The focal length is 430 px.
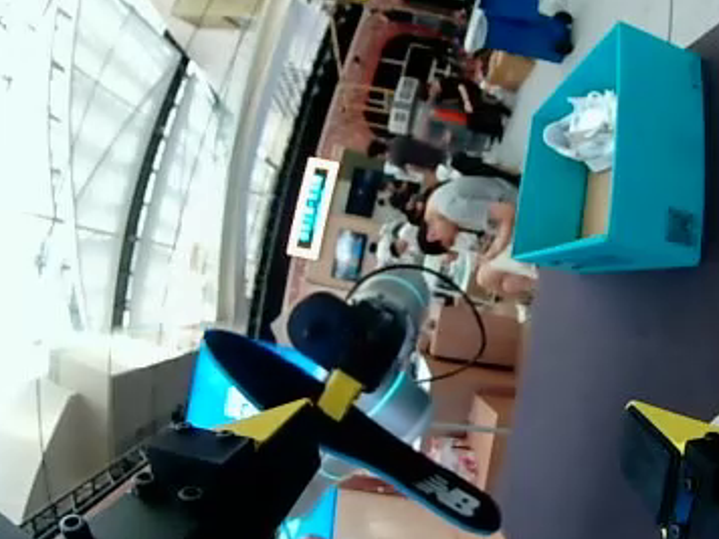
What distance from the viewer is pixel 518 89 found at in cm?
446.8

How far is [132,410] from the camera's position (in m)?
4.991

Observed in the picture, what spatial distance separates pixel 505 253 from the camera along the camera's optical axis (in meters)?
2.008

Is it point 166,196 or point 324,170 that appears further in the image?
point 324,170

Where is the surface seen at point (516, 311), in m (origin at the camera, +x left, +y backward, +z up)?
(-1.213, -3.159, -0.341)

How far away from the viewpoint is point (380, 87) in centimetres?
665.9

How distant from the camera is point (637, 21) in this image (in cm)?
181.0

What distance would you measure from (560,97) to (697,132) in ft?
0.921

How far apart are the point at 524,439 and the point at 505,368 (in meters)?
2.300

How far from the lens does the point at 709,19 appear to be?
1.125 m

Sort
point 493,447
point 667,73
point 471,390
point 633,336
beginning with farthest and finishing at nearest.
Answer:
1. point 471,390
2. point 493,447
3. point 633,336
4. point 667,73

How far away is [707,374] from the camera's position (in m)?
0.334

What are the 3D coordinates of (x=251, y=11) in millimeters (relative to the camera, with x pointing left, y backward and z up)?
(1876, -5471, 3785)

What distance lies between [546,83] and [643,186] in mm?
3815

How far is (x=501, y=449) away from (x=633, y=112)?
1988 mm

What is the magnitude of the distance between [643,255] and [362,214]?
6.884 metres

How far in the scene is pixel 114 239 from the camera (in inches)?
203.16

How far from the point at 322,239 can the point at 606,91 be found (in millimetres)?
6933

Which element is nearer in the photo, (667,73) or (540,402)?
(667,73)

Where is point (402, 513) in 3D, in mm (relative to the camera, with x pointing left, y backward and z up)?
(-320, -4058, -2633)

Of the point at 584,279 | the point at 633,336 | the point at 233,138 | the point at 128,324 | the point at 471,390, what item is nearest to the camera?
the point at 633,336

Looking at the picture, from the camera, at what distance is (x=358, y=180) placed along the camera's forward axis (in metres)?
7.177

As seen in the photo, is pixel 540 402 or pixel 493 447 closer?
pixel 540 402
